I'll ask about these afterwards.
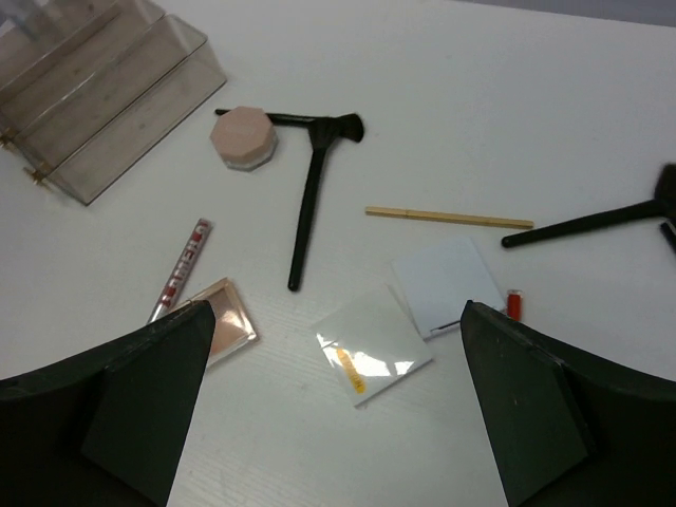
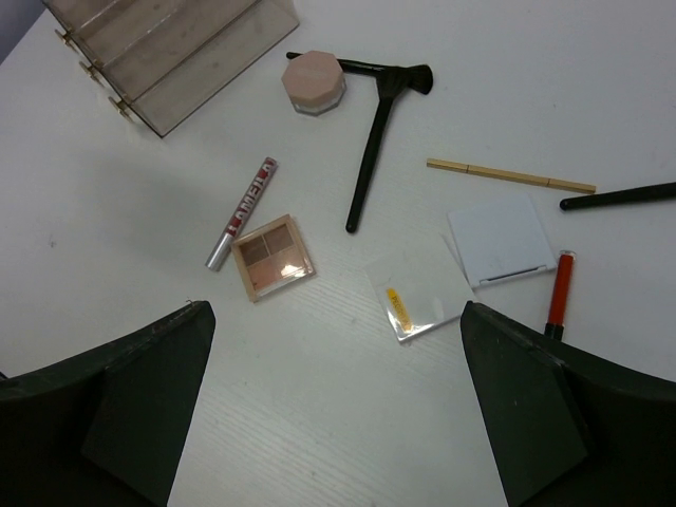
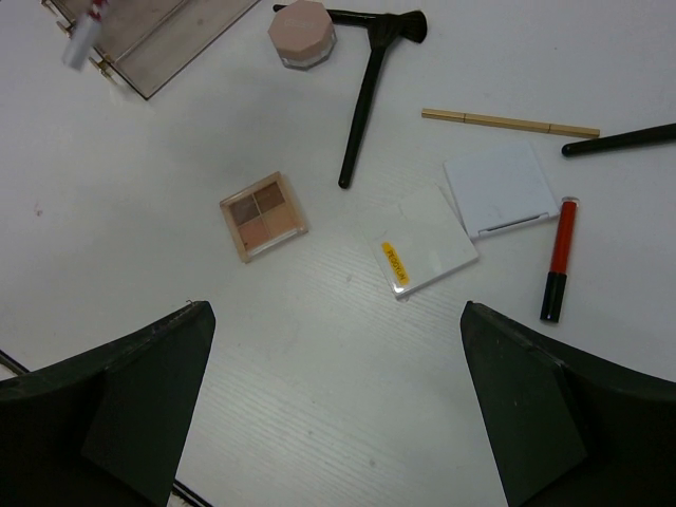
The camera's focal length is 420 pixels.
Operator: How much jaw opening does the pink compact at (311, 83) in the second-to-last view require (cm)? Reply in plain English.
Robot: My estimate is 6.4 cm.
